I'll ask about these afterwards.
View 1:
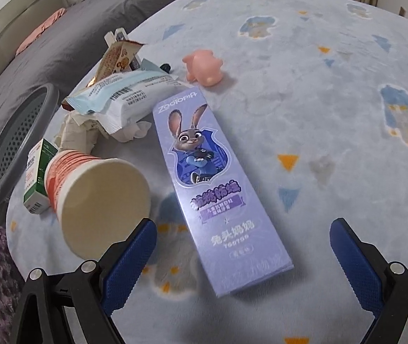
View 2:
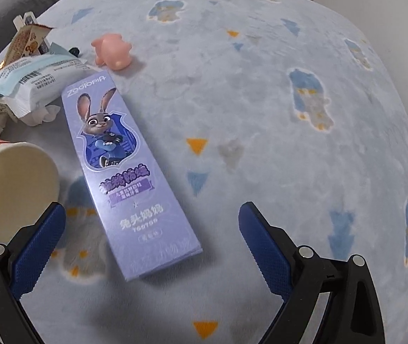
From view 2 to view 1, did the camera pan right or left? left
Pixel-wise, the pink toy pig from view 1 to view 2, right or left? left
